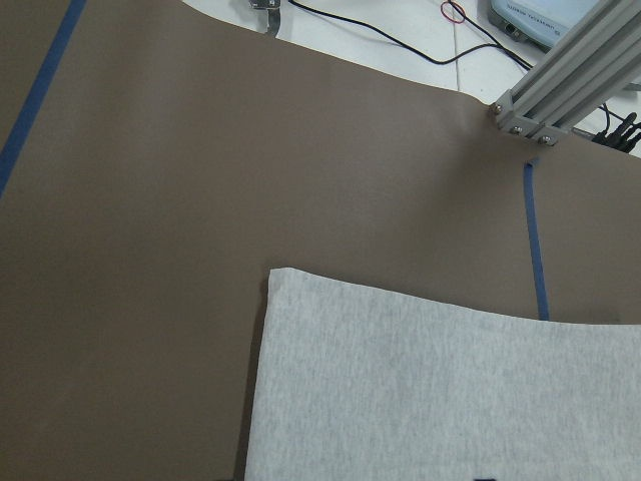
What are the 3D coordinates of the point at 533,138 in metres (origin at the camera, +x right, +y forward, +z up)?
(0.201, 0.442, 0.099)

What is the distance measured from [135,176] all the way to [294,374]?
166 millimetres

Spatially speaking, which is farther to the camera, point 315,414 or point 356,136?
point 356,136

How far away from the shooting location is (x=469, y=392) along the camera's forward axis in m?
0.324

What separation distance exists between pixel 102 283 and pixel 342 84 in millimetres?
252

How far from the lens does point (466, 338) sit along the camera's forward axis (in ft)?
1.114

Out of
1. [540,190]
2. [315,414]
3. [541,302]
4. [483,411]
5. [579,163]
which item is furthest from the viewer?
[579,163]

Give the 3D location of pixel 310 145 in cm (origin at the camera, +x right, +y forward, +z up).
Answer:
(-0.8, 36.7, 7.7)

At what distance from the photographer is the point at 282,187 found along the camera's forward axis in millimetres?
343

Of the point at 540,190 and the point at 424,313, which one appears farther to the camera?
the point at 540,190

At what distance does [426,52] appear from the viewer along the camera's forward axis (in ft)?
2.036

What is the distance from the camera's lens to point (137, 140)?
12.64 inches

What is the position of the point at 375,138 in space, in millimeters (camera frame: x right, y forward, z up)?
(45, 390, 88)

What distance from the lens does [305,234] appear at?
33.4 centimetres

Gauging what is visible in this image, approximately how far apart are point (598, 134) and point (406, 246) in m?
0.402

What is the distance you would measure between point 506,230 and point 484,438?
0.170 meters

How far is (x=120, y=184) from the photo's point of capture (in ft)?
0.999

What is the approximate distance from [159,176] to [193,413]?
0.155 m

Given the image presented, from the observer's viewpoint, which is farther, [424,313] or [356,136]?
[356,136]

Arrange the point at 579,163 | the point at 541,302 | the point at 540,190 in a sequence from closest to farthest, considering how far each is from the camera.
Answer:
the point at 541,302, the point at 540,190, the point at 579,163

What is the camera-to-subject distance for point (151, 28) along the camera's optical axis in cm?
36.2

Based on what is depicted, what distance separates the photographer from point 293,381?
0.931 feet

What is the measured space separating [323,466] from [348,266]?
0.433ft
